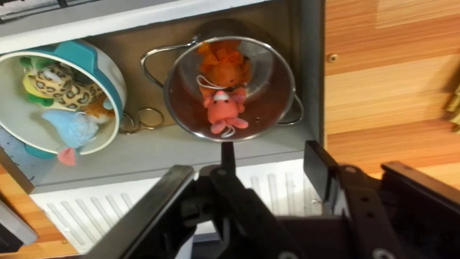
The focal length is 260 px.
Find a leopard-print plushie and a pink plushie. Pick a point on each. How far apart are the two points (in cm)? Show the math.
Leopard-print plushie: at (74, 94), depth ≈ 26.4 cm
Pink plushie: at (224, 105), depth ≈ 29.1 cm
Offset in the image plane ≈ 15.0 cm
Depth offset = 29.1 - 26.4 = 2.7 cm
Total distance = sqrt(offset in the image plane^2 + depth offset^2) = sqrt(15.0^2 + 2.7^2) = 15.2 cm
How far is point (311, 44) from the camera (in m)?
0.234
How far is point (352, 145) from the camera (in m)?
0.253
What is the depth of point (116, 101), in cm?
27.2
